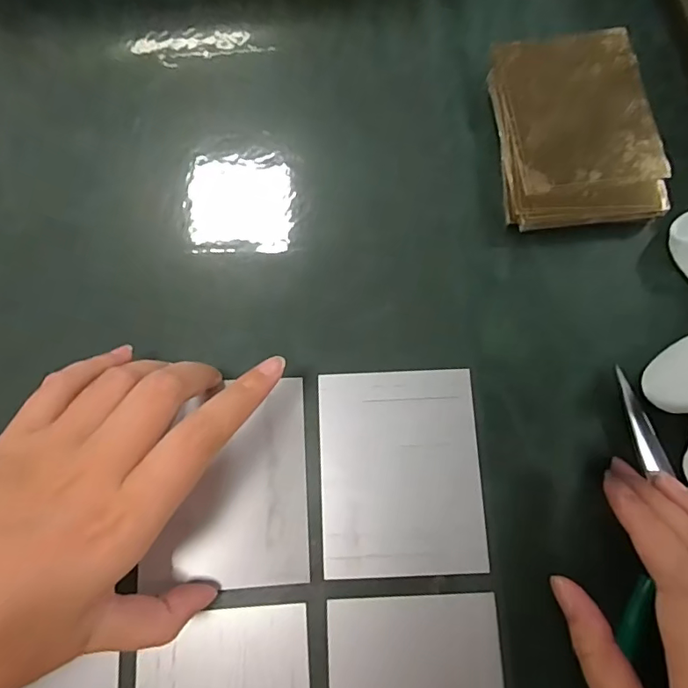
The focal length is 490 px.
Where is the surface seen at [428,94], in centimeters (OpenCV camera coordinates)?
(5.2, -15.2, 30.1)

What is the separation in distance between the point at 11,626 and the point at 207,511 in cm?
9.7

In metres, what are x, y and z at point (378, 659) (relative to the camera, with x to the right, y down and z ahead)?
(0.020, 0.179, 0.279)

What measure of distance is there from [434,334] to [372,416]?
55 mm

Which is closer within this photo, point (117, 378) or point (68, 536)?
point (68, 536)

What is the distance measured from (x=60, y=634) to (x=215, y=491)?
8.8 cm

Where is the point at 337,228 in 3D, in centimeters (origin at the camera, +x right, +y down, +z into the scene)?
(-0.3, -6.5, 27.8)

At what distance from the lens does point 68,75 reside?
12.17 inches

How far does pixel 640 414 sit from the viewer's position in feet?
0.81

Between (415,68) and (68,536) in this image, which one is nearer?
(68,536)

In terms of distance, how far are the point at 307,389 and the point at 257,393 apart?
5.3 centimetres

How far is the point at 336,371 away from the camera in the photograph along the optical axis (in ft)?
0.86

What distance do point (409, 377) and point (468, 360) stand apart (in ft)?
0.11

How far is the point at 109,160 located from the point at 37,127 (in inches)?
1.99

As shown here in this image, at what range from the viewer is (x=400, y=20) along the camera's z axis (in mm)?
315

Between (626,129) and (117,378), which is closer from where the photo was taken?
(117,378)

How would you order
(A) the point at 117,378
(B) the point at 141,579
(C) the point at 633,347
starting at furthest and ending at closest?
(C) the point at 633,347, (B) the point at 141,579, (A) the point at 117,378

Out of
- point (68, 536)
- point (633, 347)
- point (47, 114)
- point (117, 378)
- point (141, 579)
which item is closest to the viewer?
point (68, 536)

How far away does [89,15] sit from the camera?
0.32 metres

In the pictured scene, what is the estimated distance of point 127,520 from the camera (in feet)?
0.57

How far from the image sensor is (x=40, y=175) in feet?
0.96

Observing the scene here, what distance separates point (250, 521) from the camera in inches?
9.59

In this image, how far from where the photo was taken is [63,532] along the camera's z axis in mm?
165
